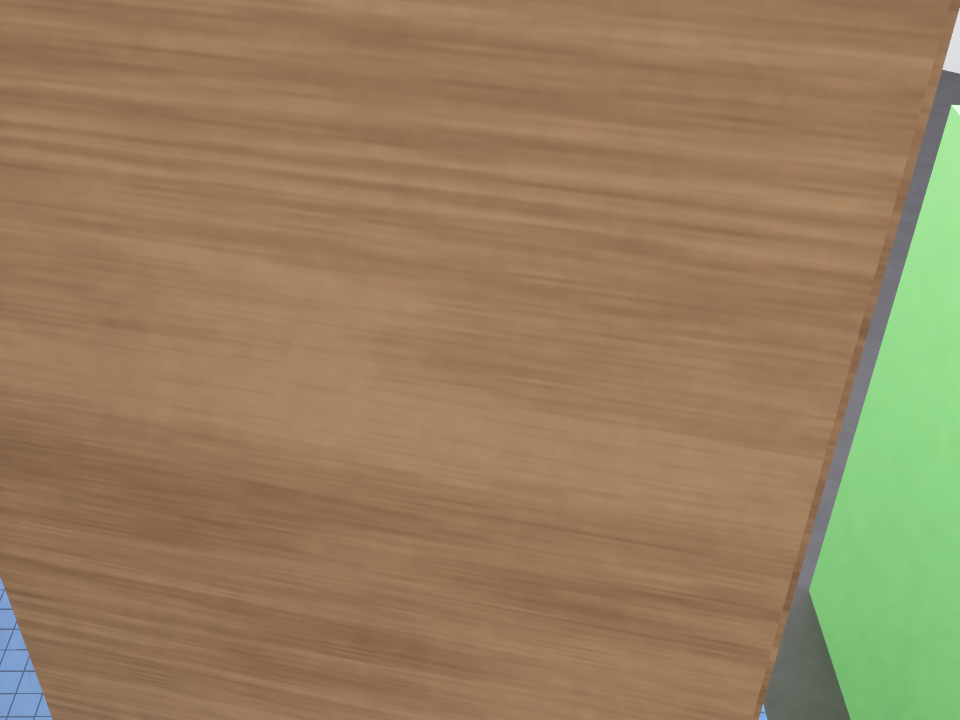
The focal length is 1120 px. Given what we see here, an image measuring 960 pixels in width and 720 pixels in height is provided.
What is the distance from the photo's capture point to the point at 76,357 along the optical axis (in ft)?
1.047

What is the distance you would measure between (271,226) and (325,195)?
0.018 metres

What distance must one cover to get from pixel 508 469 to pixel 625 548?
0.041 m

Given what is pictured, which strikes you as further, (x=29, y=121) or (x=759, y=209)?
(x=29, y=121)

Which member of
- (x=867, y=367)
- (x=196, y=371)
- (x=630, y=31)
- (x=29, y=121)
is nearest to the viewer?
(x=630, y=31)

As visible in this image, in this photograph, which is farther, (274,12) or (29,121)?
(29,121)

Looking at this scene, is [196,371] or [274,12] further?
[196,371]

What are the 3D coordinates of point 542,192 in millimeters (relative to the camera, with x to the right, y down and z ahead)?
(14, -38, 253)

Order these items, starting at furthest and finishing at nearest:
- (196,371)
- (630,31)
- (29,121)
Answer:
(196,371), (29,121), (630,31)

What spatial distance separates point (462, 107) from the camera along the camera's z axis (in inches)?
9.65

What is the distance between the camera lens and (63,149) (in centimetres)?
27.6

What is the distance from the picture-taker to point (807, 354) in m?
0.263

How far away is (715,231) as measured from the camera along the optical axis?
249mm

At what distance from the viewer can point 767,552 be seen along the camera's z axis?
0.998 ft

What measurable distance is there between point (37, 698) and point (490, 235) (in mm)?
622

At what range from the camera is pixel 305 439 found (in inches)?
12.53

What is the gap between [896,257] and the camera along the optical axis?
247.9 cm

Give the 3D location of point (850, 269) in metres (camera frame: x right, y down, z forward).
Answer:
(0.082, -0.020, 0.248)

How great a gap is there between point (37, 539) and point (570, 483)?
0.189 metres

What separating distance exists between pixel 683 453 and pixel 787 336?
45mm

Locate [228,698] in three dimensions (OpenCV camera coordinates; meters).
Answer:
(-0.092, 0.123, 0.407)

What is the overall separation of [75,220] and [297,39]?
8.6 centimetres

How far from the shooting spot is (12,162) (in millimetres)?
282
